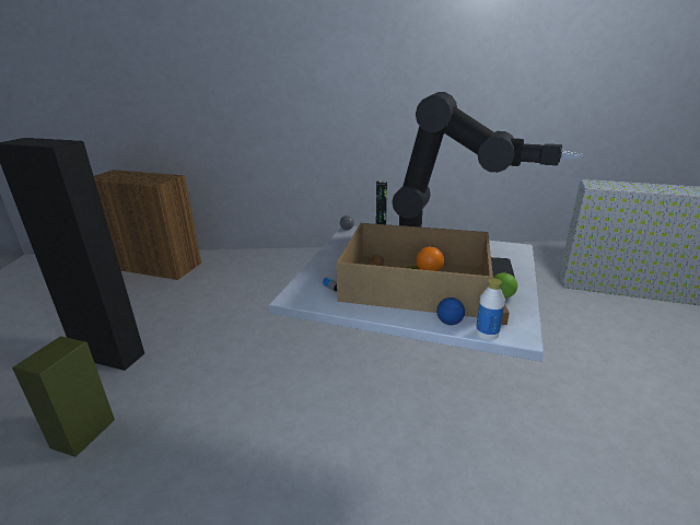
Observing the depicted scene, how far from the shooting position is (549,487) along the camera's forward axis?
1.709 m

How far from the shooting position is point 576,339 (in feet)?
8.384

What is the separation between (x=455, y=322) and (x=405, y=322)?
4.99 inches

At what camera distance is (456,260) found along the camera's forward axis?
1.377 metres

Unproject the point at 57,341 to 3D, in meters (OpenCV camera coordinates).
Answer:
(-1.259, 0.341, 1.854)

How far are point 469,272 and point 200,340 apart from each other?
1.862m

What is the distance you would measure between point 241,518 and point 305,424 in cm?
49.0

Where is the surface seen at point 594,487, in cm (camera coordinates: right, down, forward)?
(96.8, 89.0, 170.5)

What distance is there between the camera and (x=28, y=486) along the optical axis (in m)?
1.756

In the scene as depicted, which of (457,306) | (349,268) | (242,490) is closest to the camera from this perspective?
(457,306)

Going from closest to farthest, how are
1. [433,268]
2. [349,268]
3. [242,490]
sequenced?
[349,268]
[433,268]
[242,490]

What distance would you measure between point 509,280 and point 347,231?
26.85 inches

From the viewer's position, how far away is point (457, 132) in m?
1.320

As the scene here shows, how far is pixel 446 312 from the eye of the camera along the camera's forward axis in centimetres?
105.3

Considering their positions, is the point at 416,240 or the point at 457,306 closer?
the point at 457,306

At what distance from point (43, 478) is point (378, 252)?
1.692 meters

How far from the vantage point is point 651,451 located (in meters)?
1.851

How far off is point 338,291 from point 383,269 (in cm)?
14.8

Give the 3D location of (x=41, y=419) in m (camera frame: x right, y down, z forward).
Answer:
(-1.307, 0.664, 1.823)

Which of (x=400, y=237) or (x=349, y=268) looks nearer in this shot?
(x=349, y=268)

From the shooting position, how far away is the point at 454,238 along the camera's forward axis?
134.6cm

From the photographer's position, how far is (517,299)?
47.03 inches

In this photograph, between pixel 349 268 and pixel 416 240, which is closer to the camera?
pixel 349 268
